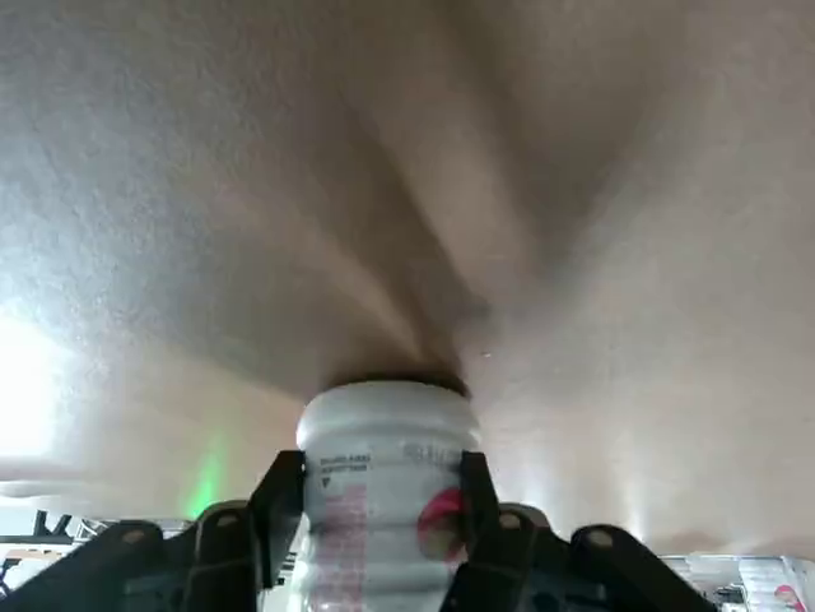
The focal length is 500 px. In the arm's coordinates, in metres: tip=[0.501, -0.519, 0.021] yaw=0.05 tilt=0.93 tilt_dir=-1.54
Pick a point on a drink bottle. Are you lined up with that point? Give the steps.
Drink bottle: pixel (383, 510)
Going straight down, the gripper lands at: (389, 389)
Gap right in the image ≈ 0.002 m
Gap up in the image ≈ 0.025 m (measured parallel to the ground, though from here the point appears below the landing spot)
Image right, in the arm's axes = (cos(yaw), sin(yaw)) = (cos(0.05), sin(0.05)) = (0.999, 0.050)
Image up, in the arm's axes = (-sin(yaw), cos(yaw)) = (-0.050, 0.999)
Move = gap right × image right + gap up × image up = 0.002 × (0.999, 0.050) + 0.025 × (-0.050, 0.999) = (0.001, 0.025) m
Target = tip + move = (0.501, -0.519) + (0.001, 0.025) = (0.502, -0.494) m
Distance to move = √(0.001² + 0.025²) = 0.025 m
Lined up (within 0.02 m)? 0.025 ≥ 0.02, so no
